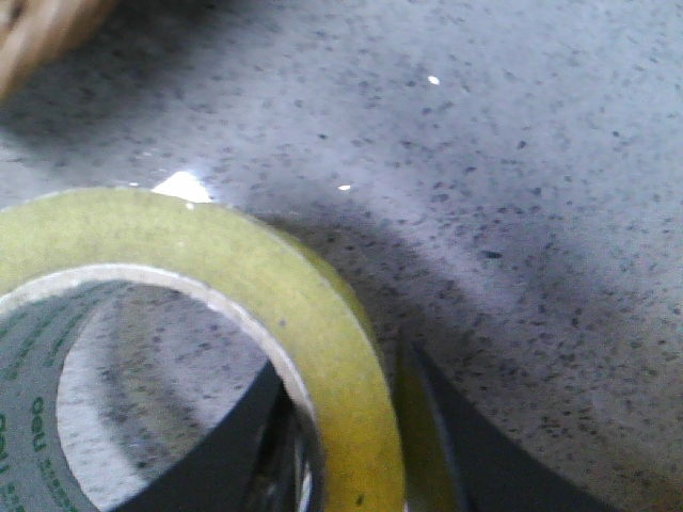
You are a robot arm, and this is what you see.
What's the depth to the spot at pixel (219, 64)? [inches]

7.2 in

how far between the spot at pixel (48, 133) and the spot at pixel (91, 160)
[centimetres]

1.8 cm

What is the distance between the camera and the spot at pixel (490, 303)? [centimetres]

17.9 cm

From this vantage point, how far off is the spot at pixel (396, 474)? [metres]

0.103 m

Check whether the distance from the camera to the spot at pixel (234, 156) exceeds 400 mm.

nope

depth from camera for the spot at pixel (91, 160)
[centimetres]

18.5 cm

